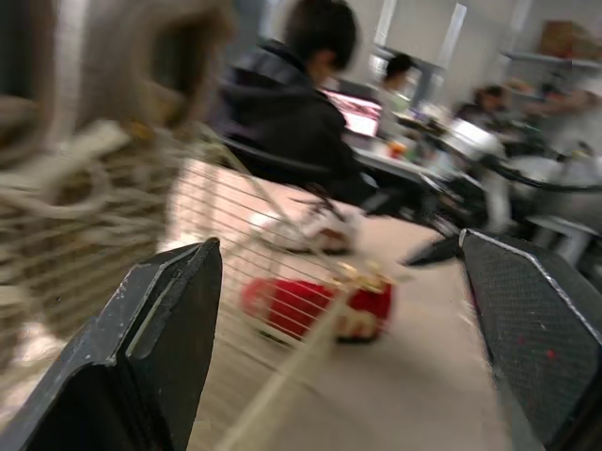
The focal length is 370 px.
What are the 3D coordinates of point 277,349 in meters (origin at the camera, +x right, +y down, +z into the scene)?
(-0.027, 0.121, 0.358)

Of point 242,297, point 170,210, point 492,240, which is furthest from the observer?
point 242,297

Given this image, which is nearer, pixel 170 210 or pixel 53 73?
pixel 53 73

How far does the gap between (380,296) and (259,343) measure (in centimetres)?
12.9

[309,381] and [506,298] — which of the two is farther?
[309,381]

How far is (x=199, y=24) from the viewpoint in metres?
0.228

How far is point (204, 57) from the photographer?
24.7 cm

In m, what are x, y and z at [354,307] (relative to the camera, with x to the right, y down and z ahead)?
(0.050, 0.085, 0.376)

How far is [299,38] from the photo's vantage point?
982 millimetres

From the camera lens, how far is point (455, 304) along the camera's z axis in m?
0.507

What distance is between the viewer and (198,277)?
7.9 centimetres

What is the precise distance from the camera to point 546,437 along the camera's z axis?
65mm

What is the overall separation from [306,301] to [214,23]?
0.253m

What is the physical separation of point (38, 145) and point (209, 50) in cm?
12.7

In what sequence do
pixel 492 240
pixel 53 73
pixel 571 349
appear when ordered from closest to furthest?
1. pixel 571 349
2. pixel 492 240
3. pixel 53 73

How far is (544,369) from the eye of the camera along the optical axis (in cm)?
6.7

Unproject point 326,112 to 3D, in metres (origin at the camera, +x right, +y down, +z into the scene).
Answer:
(0.055, -0.276, 0.917)

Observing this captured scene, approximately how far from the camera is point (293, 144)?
2.969 ft

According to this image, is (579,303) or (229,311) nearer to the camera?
(579,303)

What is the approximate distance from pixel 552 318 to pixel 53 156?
0.633 ft

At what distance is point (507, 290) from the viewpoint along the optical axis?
7.9 centimetres

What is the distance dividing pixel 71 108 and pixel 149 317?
0.526 feet

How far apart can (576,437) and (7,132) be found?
0.206 metres
